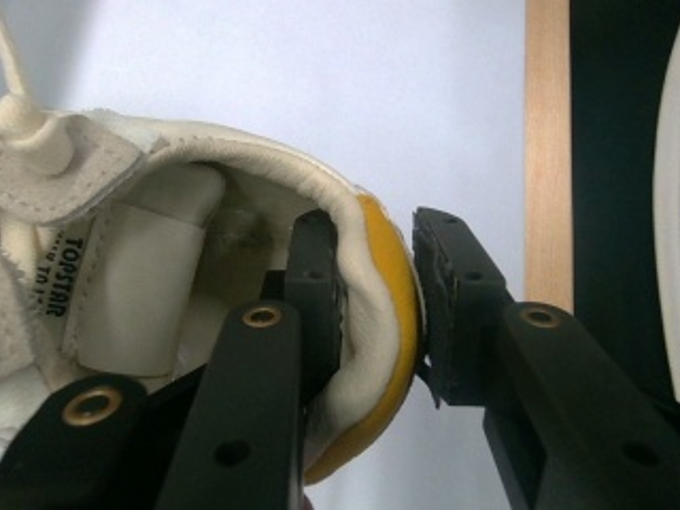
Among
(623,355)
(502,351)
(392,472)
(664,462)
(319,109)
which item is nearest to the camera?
(664,462)

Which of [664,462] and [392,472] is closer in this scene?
[664,462]

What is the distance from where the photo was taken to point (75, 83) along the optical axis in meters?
0.19

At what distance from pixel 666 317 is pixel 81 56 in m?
0.31

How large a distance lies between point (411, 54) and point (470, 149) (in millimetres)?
49

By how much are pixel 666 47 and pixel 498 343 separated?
30.4cm

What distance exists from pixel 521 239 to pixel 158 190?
13.3 cm

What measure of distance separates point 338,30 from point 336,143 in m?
0.05

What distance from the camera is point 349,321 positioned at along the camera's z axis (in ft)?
0.28

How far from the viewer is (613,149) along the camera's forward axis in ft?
0.82

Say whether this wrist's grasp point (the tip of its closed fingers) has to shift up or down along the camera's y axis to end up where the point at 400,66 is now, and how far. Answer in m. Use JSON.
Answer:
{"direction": "up", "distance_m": 0.074}

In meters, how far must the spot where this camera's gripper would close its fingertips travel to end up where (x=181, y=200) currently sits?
0.04

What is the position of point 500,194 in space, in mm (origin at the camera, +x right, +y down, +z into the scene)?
(62, -24, 178)

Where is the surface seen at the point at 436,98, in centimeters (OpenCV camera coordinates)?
(4.0, -6.4, 18.8)

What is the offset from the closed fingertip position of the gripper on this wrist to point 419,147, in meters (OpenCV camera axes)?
(0.025, -0.038, 0.075)

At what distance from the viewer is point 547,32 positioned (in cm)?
20.6

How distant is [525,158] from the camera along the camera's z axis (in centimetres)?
18.2

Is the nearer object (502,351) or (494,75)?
(502,351)

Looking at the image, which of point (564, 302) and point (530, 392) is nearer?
point (530, 392)

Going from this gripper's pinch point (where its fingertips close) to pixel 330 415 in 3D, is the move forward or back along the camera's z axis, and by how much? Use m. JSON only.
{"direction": "back", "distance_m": 0.028}

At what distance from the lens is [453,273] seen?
0.08 m

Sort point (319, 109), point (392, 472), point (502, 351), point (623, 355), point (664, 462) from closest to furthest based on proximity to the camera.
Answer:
point (664, 462) < point (502, 351) < point (392, 472) < point (319, 109) < point (623, 355)

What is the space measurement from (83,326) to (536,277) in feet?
0.50

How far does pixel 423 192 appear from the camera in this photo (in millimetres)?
179

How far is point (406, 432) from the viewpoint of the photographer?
0.523ft

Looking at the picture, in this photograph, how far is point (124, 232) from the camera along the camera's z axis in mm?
92

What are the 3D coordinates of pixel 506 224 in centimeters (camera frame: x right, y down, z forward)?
(6.4, -1.2, 17.5)
